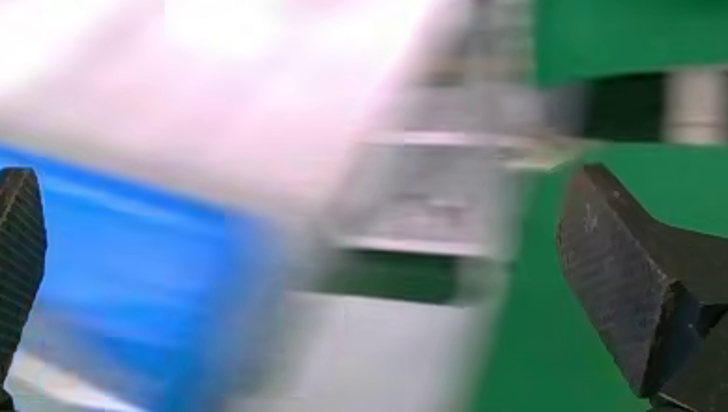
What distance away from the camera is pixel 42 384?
32.8cm

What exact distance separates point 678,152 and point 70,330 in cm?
63.1

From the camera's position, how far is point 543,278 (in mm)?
724

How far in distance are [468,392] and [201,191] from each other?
0.33 meters

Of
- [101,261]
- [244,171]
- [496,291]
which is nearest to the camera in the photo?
[101,261]

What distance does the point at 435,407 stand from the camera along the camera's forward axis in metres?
0.74

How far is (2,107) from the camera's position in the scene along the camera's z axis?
0.48 metres

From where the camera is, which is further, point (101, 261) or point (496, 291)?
point (496, 291)

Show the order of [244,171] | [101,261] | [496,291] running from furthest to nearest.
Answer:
[496,291], [244,171], [101,261]

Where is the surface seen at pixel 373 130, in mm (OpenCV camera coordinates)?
(3, -40, 432)

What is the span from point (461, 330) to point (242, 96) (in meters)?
0.42

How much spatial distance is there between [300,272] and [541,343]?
35.9 centimetres

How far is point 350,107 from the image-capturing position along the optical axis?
1.479 ft

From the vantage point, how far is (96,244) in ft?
1.05

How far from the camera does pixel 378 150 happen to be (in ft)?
1.42

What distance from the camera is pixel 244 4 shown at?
1.819ft

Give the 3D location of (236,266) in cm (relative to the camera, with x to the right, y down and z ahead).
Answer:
(-4.6, 2.2, 29.2)

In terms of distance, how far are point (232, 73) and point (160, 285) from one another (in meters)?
0.20

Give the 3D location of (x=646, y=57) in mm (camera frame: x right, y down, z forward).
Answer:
(512, -277, 1573)

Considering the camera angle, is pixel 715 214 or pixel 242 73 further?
pixel 715 214

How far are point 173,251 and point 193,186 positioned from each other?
0.331 feet

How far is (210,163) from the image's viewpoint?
41.8cm
